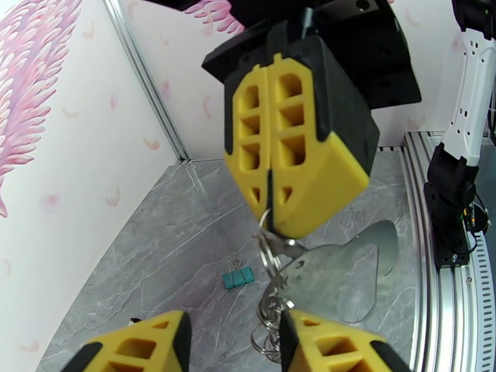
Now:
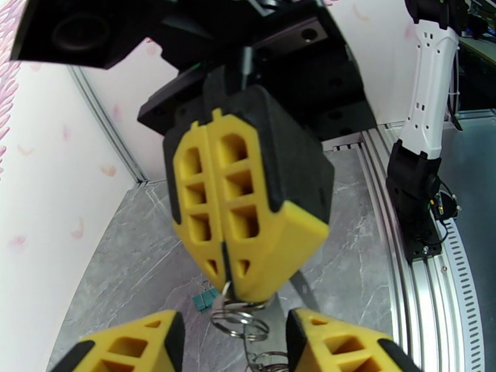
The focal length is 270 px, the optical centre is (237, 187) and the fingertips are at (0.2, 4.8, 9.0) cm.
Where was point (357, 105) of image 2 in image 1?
[405, 74]
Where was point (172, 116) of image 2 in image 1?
[236, 62]
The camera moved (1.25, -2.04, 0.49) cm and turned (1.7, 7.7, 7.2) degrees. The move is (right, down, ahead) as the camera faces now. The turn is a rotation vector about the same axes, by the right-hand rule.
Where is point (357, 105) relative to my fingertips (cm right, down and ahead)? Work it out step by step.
Match in image 1: (405, 74)
Lens distortion: too large to triangulate
Depth by eye ≈ 10.2 cm
Right of the camera ≈ 5.1 cm
Down from the camera ≈ -3.5 cm
From the fingertips = (right, down, depth) − fingertips = (5.1, -3.5, 10.2) − (0.2, 4.8, 9.0) = (4.9, -8.3, 1.2) cm
Between the fingers? no
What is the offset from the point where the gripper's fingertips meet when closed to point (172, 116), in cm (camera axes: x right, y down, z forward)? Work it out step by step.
Match in image 1: (236, 62)
Lens distortion: too large to triangulate
Depth by eye ≈ 12.3 cm
Right of the camera ≈ -3.1 cm
Down from the camera ≈ -3.4 cm
From the fingertips = (right, down, depth) − fingertips = (-3.1, -3.4, 12.3) − (0.2, 4.8, 9.0) = (-3.3, -8.2, 3.3) cm
Between the fingers? no
